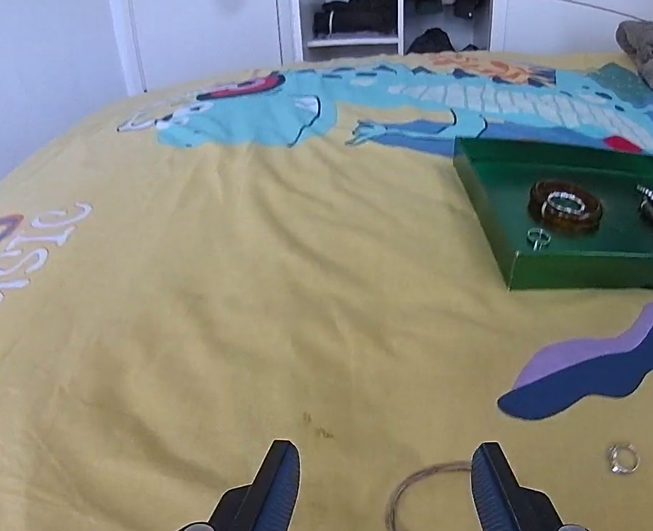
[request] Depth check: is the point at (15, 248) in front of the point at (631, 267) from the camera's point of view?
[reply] No.
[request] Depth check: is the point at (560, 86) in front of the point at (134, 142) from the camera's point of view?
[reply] No.
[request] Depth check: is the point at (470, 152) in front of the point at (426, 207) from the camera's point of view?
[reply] No.
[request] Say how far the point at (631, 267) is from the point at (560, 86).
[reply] 27.5 inches.
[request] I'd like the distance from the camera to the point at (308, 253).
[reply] 13.8 inches.
